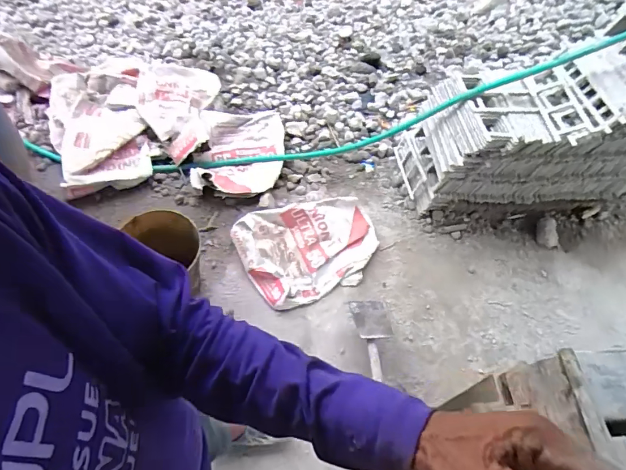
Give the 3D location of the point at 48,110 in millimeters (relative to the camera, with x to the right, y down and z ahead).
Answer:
(-1389, -653, 2143)

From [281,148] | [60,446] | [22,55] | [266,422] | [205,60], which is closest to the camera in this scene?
[60,446]

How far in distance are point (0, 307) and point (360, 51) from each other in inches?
110.03

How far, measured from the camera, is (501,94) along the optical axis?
161.2 centimetres

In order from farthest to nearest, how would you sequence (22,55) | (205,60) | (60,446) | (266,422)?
(205,60) > (22,55) > (266,422) > (60,446)

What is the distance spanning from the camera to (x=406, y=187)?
6.222 ft

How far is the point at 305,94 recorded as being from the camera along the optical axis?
90.58 inches

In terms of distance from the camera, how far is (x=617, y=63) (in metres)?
1.566

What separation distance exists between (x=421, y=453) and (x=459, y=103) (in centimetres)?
159.1

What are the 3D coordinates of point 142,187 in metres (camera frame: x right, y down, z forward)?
(-0.772, -0.214, 1.869)

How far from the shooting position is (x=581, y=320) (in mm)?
1624

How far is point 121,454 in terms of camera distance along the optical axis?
31.3 cm

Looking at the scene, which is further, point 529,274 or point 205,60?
point 205,60

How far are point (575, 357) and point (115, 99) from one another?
6.922 feet

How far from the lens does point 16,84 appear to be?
6.839ft

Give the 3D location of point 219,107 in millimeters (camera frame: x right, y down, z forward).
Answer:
(-466, -630, 2071)

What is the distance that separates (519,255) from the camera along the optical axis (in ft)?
5.888

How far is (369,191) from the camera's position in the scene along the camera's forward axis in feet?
6.289

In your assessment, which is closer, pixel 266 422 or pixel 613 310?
pixel 266 422

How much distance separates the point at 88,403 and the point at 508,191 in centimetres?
178.6

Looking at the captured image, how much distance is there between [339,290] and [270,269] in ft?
0.916

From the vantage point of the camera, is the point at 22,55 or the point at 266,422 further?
the point at 22,55

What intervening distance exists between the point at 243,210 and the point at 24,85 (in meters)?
1.413
